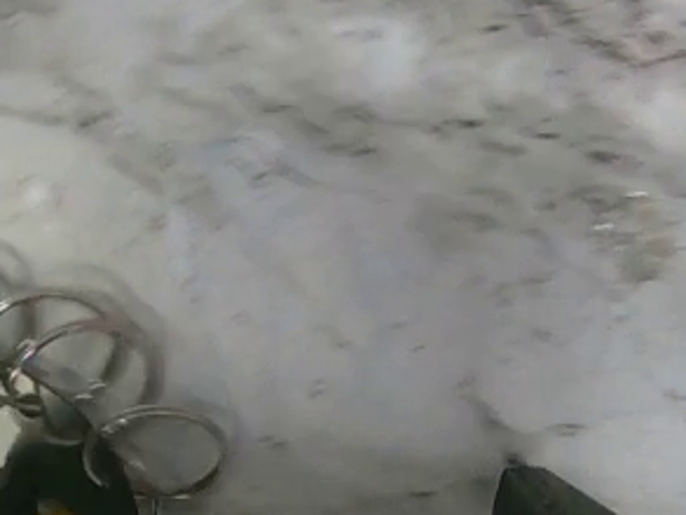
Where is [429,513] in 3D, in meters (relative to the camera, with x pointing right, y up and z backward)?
(0.014, -0.043, -0.151)

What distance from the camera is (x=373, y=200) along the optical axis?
0.458 feet

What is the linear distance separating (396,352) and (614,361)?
0.111 feet

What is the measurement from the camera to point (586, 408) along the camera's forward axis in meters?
0.146

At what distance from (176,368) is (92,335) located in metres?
0.014

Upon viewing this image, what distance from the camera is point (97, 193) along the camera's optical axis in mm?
140

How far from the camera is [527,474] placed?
0.138m

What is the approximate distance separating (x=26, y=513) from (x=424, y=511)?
65mm

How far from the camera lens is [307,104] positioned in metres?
0.137

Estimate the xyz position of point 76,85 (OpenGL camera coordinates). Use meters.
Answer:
(-0.039, 0.025, -0.137)

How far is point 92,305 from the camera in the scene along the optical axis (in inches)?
5.67

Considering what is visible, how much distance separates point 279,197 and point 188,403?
37 millimetres

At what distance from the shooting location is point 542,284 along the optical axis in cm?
14.2

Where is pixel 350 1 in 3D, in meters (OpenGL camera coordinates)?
(0.001, 0.035, -0.134)

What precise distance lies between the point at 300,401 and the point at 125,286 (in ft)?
0.109

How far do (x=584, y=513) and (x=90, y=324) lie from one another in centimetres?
8.0

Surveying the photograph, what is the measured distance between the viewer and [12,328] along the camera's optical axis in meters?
0.145

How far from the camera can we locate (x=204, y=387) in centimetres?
14.7
